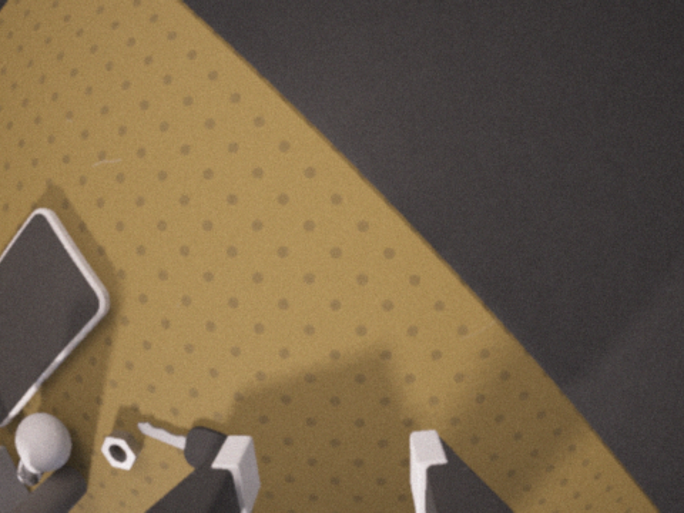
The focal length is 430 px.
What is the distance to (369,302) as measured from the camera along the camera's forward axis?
0.199 metres

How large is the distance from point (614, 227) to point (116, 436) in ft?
3.967

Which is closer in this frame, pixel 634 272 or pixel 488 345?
pixel 488 345

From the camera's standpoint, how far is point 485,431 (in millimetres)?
204

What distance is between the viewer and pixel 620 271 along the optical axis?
1.032 metres

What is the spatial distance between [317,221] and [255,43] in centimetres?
98.6

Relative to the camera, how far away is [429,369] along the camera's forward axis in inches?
7.92

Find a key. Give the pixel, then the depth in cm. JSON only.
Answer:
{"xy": [191, 442], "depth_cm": 20.5}

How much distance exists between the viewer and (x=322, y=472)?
0.683 ft

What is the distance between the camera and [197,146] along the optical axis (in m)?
0.194

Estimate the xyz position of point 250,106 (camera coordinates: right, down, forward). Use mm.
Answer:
(-43, -70, 191)

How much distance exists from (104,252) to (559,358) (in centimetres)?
115.4

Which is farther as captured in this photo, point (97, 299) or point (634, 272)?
point (634, 272)

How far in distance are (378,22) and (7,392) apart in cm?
108.0

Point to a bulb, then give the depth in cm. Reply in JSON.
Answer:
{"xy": [40, 446], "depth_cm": 18.0}

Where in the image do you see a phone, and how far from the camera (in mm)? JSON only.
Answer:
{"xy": [26, 317], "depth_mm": 196}

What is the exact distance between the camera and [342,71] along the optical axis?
1004 millimetres

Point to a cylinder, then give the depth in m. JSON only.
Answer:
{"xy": [54, 493], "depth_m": 0.185}

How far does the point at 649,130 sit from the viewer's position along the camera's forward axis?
0.990 meters

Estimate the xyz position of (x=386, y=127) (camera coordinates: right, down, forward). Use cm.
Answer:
(10.8, -31.3, 101.5)

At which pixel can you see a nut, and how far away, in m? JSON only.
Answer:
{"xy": [117, 453], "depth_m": 0.207}
